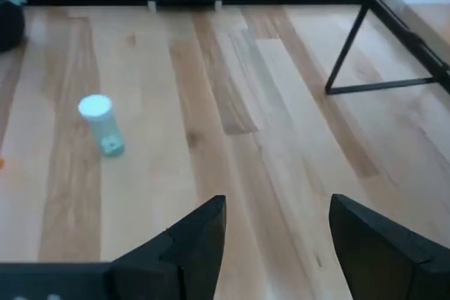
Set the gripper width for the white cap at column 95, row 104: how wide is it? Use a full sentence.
From the image, the width of the white cap at column 95, row 104 is estimated at 0.028 m.
